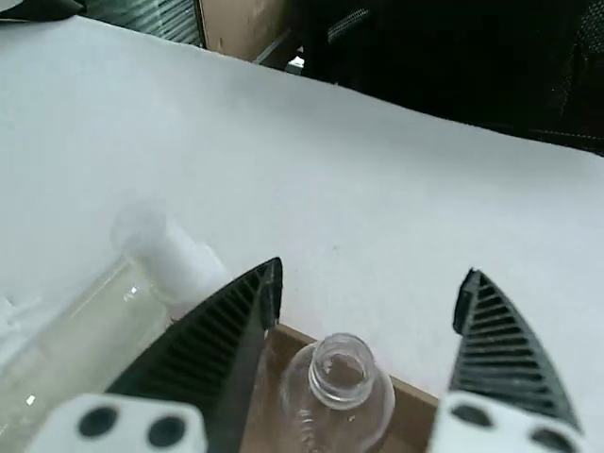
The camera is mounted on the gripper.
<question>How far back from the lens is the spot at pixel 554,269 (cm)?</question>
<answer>30.8</answer>
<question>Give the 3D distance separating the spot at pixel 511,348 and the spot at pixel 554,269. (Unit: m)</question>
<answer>0.250</answer>
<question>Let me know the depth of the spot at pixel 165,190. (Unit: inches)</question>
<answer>13.7</answer>
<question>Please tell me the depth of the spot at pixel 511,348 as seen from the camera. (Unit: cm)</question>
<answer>9.5</answer>
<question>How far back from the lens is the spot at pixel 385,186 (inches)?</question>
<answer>14.2</answer>
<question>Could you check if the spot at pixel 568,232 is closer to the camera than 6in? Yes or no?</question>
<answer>no</answer>
